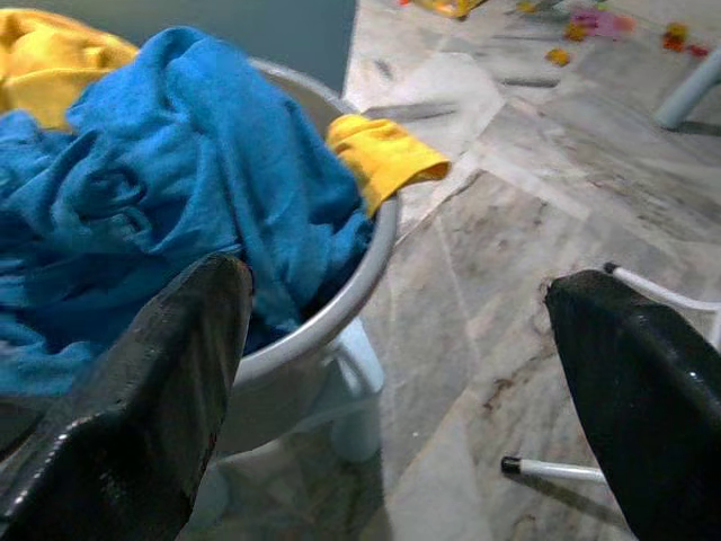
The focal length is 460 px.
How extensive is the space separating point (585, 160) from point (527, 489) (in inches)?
37.39

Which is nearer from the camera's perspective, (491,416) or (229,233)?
(229,233)

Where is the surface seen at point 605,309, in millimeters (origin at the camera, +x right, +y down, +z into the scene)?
(43, 7, 79)

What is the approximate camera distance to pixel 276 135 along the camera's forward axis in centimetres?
28.2

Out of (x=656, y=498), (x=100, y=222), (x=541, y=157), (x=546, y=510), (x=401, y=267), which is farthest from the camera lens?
(x=541, y=157)

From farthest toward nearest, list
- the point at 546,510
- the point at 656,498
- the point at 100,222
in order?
the point at 546,510
the point at 100,222
the point at 656,498

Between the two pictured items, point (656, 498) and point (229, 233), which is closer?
point (656, 498)

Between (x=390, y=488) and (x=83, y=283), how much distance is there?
0.681m

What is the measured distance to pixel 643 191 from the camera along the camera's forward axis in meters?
1.279

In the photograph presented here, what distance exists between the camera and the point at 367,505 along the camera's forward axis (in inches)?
30.13

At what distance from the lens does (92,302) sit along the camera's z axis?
0.255 meters

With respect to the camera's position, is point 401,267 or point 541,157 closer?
point 401,267

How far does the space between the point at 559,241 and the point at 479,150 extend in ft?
1.152

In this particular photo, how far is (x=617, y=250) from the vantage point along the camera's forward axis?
3.741 ft

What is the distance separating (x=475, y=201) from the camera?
3.865 feet

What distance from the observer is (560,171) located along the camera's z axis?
128.3cm

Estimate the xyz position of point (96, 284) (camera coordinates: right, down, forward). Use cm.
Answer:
(-14.9, 1.0, 25.5)

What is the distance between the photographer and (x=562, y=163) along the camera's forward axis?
130.3 cm

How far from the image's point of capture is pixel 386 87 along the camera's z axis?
141.6 cm

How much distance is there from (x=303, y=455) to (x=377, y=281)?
0.602 meters

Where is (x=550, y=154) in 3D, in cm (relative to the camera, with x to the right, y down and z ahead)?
(55.4, -32.6, 131.9)

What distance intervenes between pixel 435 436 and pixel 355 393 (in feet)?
1.071
